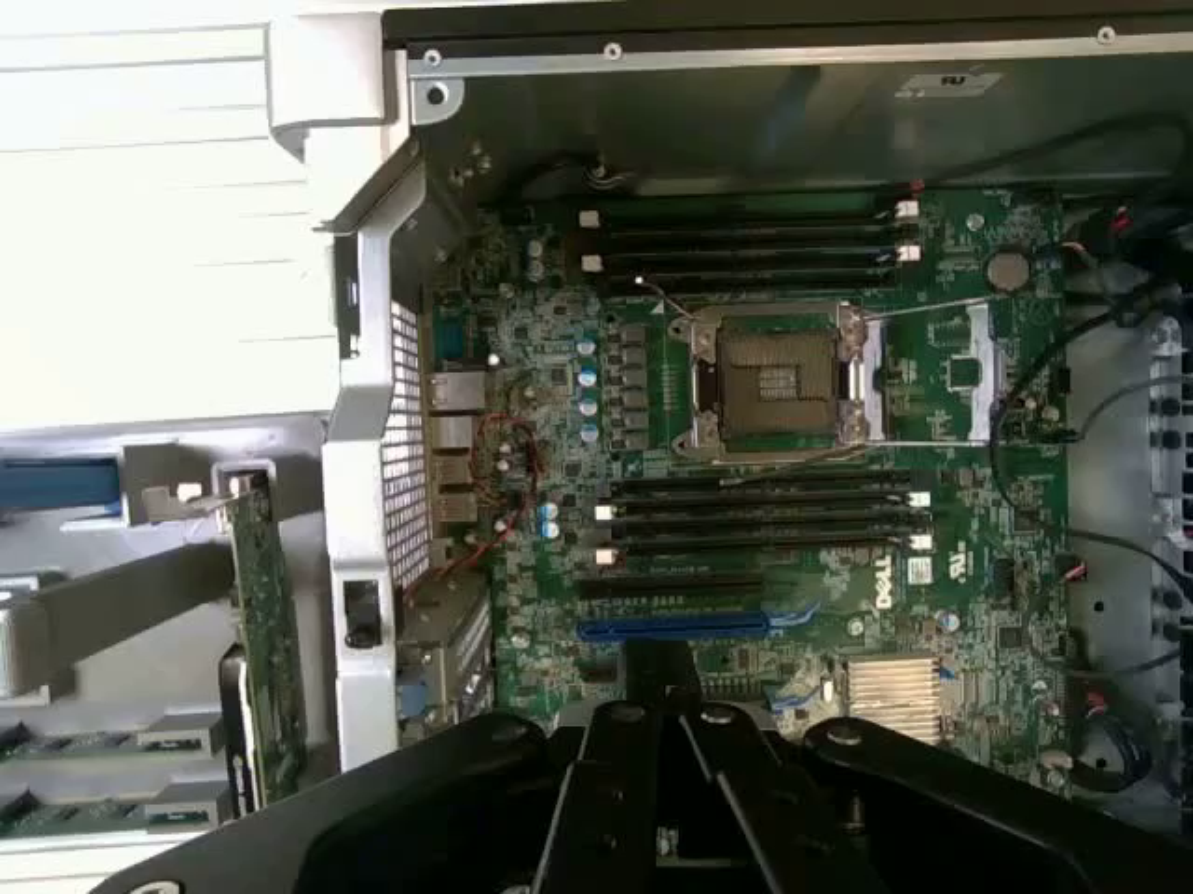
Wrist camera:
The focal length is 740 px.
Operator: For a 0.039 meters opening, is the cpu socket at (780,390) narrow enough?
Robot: Nope
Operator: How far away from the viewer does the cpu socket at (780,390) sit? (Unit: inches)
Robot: ~14.0 inches
